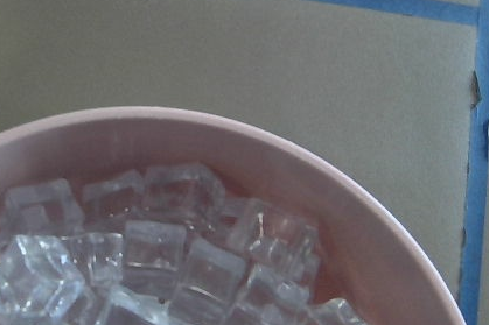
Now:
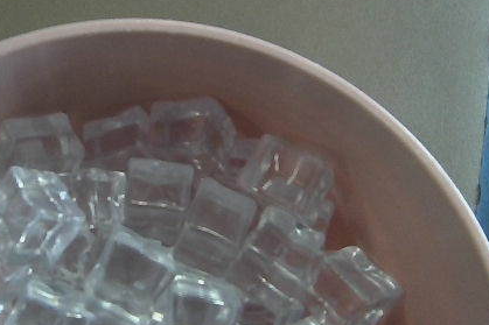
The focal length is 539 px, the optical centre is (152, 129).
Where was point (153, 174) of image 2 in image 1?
[148, 235]
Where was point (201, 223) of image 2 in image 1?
[193, 282]
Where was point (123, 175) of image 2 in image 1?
[120, 237]
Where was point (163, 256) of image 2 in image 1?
[158, 315]
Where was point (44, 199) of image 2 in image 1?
[46, 266]
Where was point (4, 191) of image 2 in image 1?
[9, 256]
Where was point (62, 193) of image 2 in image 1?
[63, 257]
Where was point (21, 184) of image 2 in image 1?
[24, 251]
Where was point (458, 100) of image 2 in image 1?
[440, 148]
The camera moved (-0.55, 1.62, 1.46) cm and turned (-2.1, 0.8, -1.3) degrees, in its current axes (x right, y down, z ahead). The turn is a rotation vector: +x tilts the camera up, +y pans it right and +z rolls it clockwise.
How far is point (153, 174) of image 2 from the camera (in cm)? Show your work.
Match in image 1: (148, 235)
Lens distortion: small
With the camera's turn undone = (148, 235) rotated by (2.1, -0.8, 1.3) degrees = (138, 214)
Shift in y = 214 − 174 = 40 px
Pixels from centre = 214 − 129 = 85 px
Depth = (focal length × move down − pixels from centre × move ahead) / shift = (539 × 1.62 − 85 × 1.46) / 40 = (873.18 − 124.1) / 40 = 749.08 / 40 = 18.7 cm
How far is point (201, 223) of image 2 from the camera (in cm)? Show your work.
Match in image 1: (193, 282)
Lens distortion: small
With the camera's turn undone = (193, 282) rotated by (2.1, -0.8, 1.3) degrees = (182, 262)
Shift in y = 262 − 223 = 39 px
Pixels from centre = 262 − 129 = 133 px
Depth = (focal length × move down − pixels from centre × move ahead) / shift = (539 × 1.62 − 133 × 1.46) / 39 = (873.18 − 194.18) / 39 = 679 / 39 = 17.4 cm
